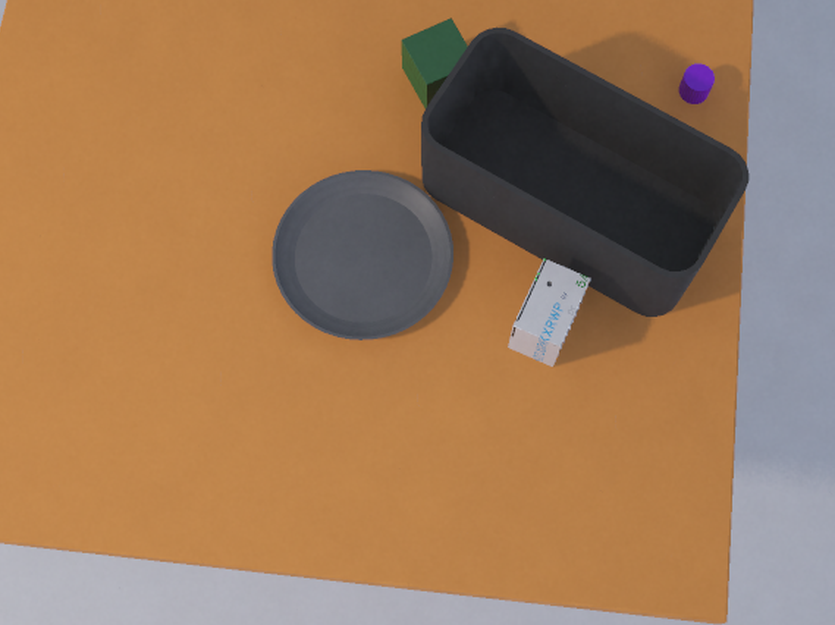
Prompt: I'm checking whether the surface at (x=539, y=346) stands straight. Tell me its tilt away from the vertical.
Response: 0 deg

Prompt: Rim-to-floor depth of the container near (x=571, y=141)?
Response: 90 millimetres

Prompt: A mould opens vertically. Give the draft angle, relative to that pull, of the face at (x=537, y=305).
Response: 90 deg

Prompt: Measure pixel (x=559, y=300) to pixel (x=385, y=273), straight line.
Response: 152 millimetres

